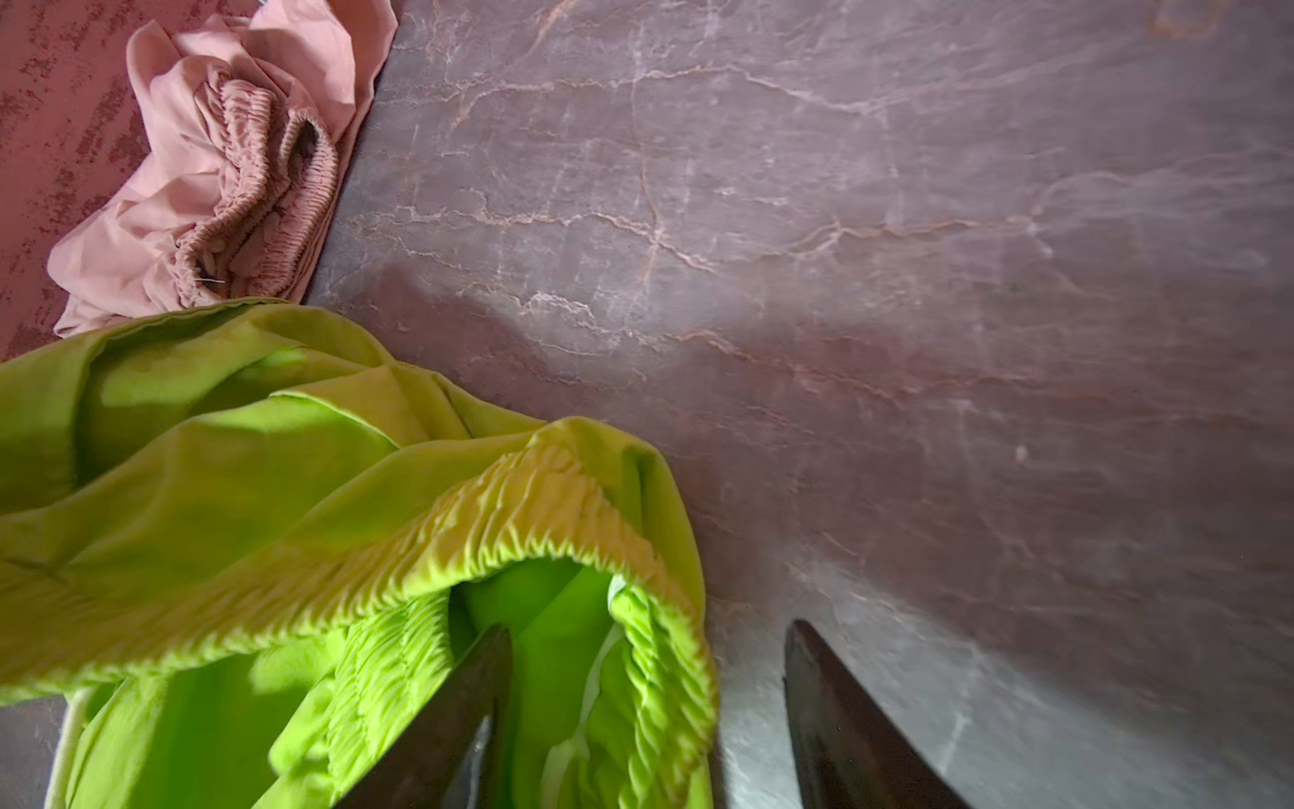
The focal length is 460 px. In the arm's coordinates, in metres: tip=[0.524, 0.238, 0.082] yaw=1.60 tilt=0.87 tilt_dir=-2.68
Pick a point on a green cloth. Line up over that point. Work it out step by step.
Green cloth: pixel (231, 481)
Spot straight below the gripper: (720, 613)
Offset right in the image ≈ -0.152 m
Offset up in the image ≈ 0.040 m
Image right, in the arm's axes = (cos(yaw), sin(yaw)) = (cos(1.60), sin(1.60)) = (-0.029, 1.000)
Image up, in the arm's axes = (-sin(yaw), cos(yaw)) = (-1.000, -0.029)
Move = offset right × image right + offset up × image up = -0.152 × (-0.029, 1.000) + 0.040 × (-1.000, -0.029) = (-0.036, -0.153) m
New position = tip + move = (0.524, 0.238) + (-0.036, -0.153) = (0.488, 0.085) m
Length of the move = √((-0.036)² + (-0.153)²) = 0.157 m
Already lined up (within 0.02 m)? 0.157 ≥ 0.02, so no
